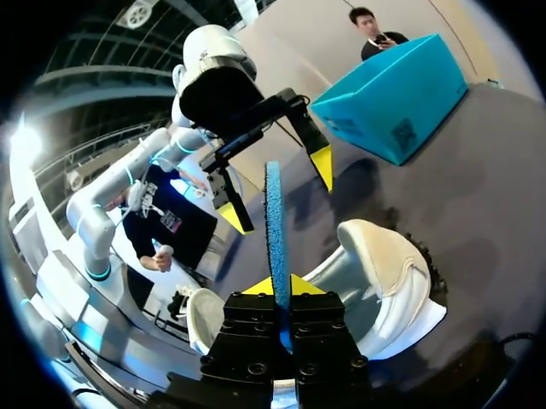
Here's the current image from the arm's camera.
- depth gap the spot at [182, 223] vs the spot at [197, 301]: 79.3 centimeters
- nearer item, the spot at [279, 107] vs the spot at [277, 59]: the spot at [279, 107]
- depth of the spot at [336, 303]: 7.5 centimeters
